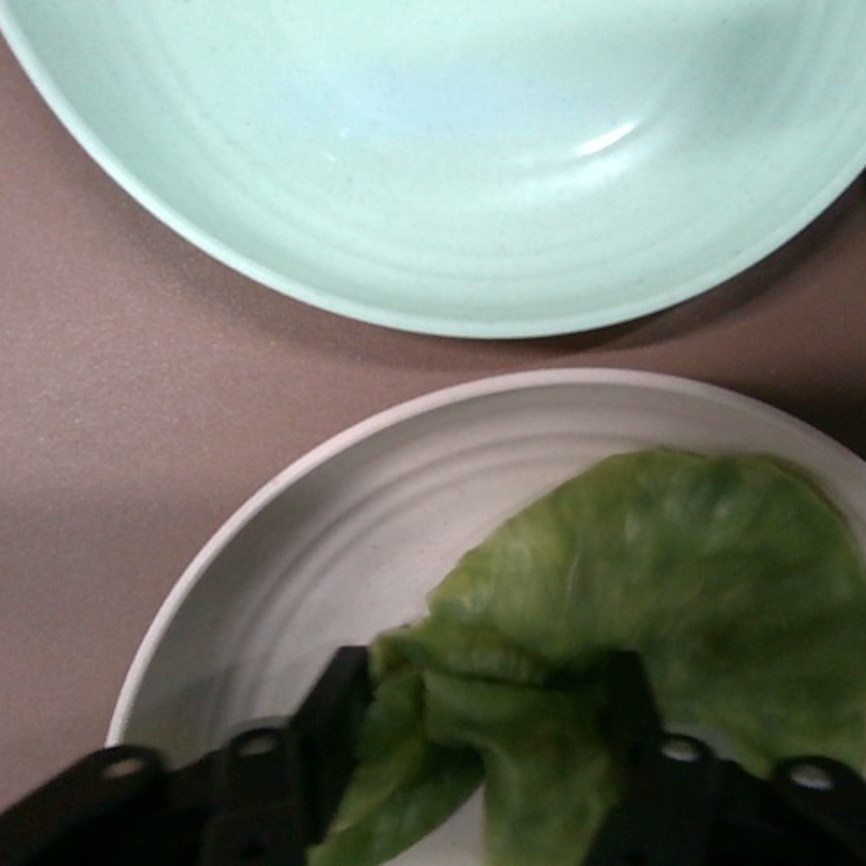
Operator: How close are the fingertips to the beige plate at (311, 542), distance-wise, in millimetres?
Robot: Around 56 millimetres to the beige plate at (311, 542).
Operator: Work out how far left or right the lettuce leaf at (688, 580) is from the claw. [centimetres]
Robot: Around 4.3 centimetres to the right.
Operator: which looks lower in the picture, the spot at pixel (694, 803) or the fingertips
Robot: In the picture, the spot at pixel (694, 803) appears lower than the fingertips.
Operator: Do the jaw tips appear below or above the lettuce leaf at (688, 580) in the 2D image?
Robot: The jaw tips appear below the lettuce leaf at (688, 580) in the 2D image.
